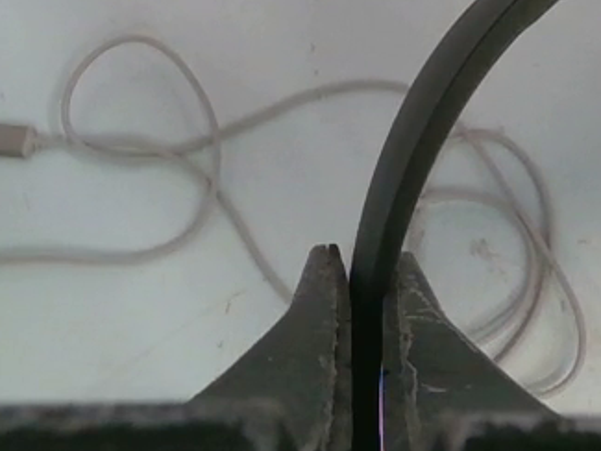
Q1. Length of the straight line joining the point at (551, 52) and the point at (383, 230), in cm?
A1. ~37.5 centimeters

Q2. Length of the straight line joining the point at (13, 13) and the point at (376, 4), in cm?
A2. ~21.6 centimeters

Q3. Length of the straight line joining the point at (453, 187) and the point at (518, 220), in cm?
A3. ~4.0 centimeters

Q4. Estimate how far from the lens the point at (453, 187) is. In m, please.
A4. ~0.433 meters

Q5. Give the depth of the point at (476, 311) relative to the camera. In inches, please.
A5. ~16.3 inches

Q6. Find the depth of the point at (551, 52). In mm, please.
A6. ~451 millimeters

